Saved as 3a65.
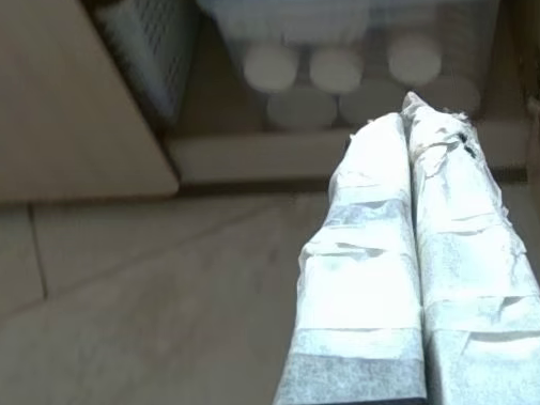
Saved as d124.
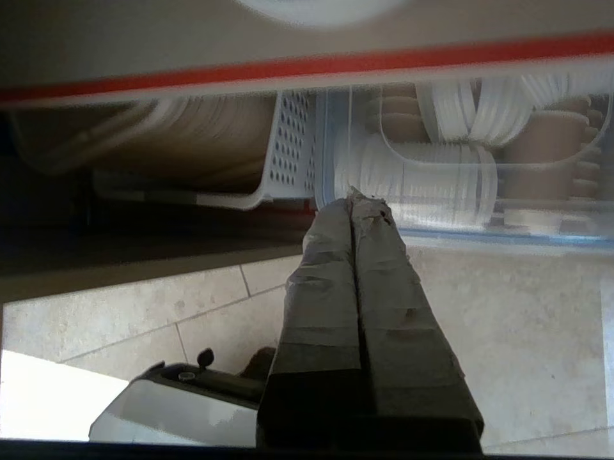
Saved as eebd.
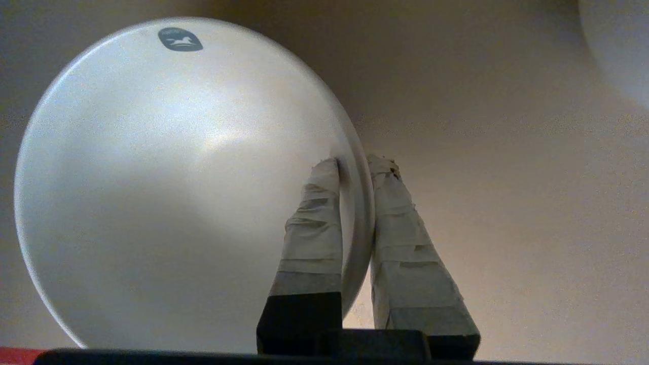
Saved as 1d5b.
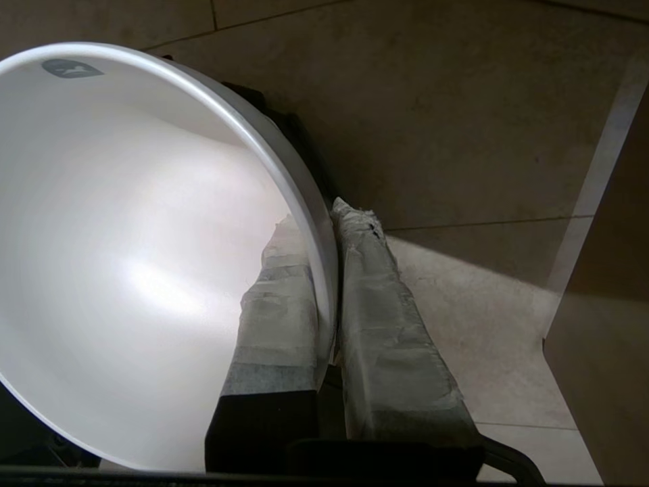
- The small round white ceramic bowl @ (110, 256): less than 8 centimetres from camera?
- no
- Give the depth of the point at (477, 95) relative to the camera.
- 61.1 centimetres
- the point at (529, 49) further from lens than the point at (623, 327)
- yes
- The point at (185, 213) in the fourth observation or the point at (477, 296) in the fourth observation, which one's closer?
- the point at (185, 213) in the fourth observation
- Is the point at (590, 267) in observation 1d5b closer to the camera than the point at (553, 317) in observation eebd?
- no
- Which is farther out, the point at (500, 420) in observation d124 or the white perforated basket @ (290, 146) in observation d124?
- the point at (500, 420) in observation d124
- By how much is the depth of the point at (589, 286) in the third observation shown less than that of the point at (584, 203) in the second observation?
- 15.0 centimetres
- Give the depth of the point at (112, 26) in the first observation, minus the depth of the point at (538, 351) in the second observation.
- 9.9 centimetres
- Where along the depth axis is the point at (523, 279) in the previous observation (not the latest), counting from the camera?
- 17.2 centimetres
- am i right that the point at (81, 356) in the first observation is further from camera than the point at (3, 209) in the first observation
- no
